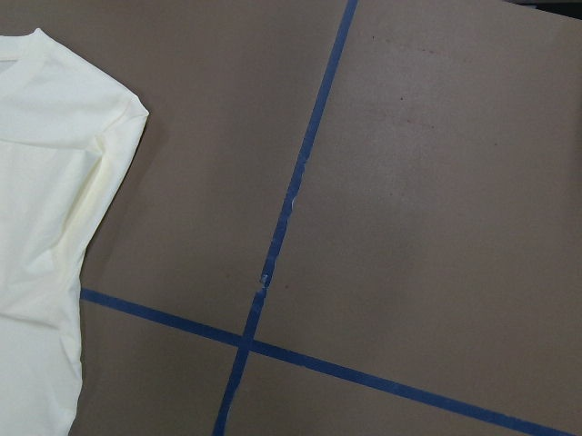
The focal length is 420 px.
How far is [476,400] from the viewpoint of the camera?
35.9cm

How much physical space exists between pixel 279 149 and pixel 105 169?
16.9 centimetres

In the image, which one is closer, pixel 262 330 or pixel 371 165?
pixel 262 330

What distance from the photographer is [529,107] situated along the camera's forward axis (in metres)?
0.411

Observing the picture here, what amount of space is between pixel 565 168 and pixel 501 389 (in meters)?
0.213

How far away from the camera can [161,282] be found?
383mm

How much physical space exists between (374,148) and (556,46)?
0.713 ft

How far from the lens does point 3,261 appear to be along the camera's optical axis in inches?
15.25

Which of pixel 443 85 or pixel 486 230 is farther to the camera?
pixel 443 85

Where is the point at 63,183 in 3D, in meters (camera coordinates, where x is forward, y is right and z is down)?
(0.401, -0.218, -0.031)

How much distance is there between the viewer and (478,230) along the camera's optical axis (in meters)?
0.388

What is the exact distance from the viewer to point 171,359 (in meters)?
0.369

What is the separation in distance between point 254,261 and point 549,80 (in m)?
0.342

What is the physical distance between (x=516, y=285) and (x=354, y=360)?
160mm

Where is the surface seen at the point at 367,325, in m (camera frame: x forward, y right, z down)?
(0.372, 0.067, 0.097)

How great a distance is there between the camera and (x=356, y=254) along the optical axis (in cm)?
38.5

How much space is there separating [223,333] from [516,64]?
1.271 ft

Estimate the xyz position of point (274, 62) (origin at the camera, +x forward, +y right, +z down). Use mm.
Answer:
(426, -18, -157)

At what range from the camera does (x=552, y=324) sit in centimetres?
37.0

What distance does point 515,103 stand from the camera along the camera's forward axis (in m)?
0.413

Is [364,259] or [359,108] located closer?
[364,259]
